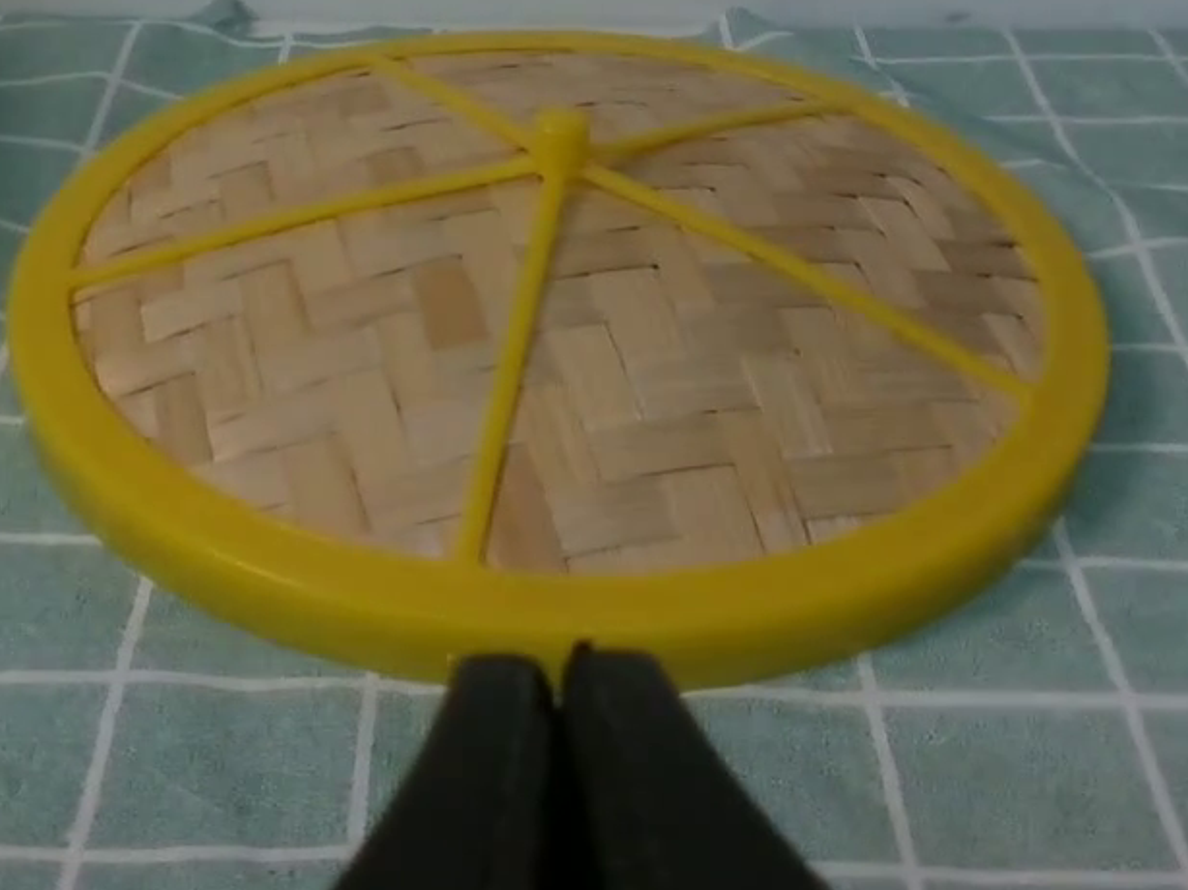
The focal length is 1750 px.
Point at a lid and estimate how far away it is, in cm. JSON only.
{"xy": [562, 310], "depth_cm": 37.9}
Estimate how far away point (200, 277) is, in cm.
40.4
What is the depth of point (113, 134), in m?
0.500
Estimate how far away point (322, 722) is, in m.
0.321
